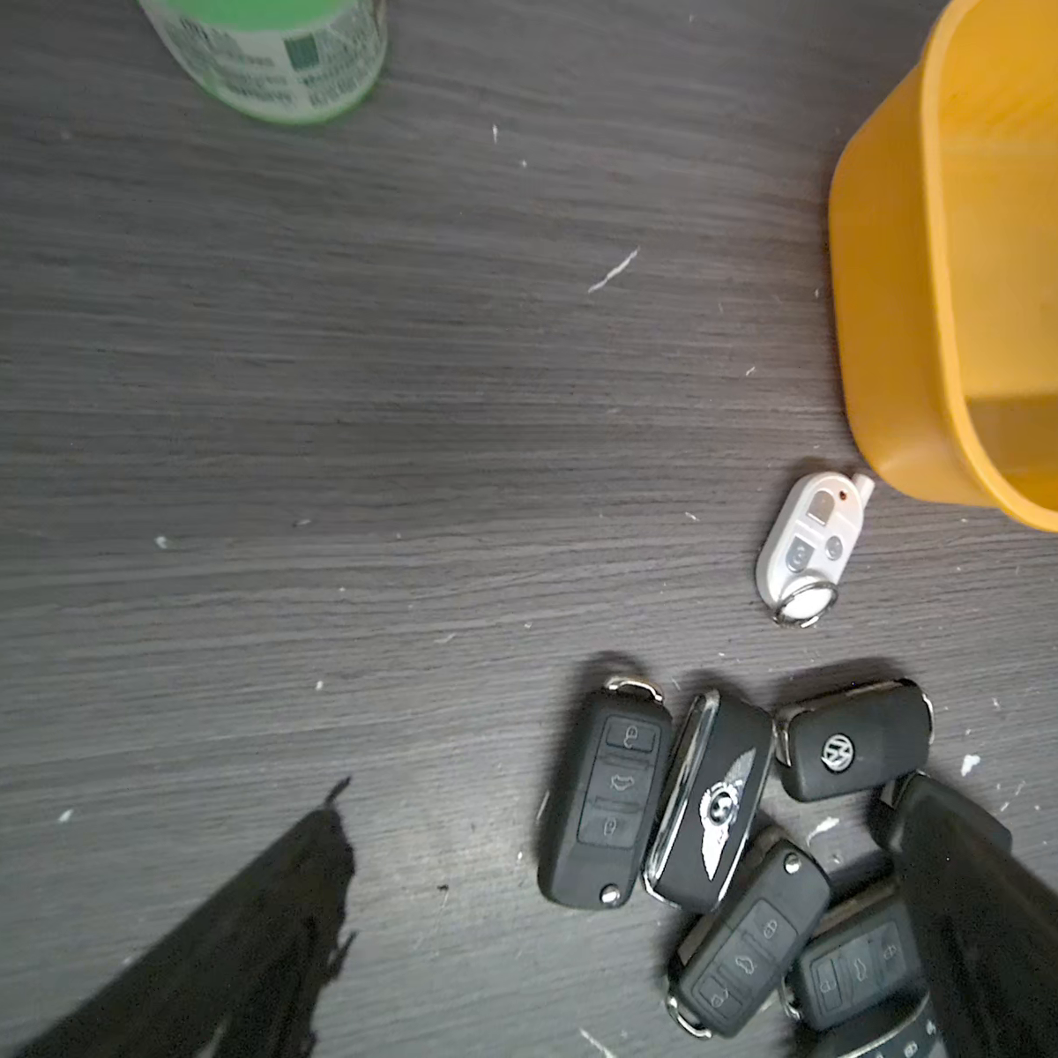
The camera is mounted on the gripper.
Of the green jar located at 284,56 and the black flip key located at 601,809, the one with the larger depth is the black flip key.
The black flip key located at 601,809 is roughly 3.3cm across.
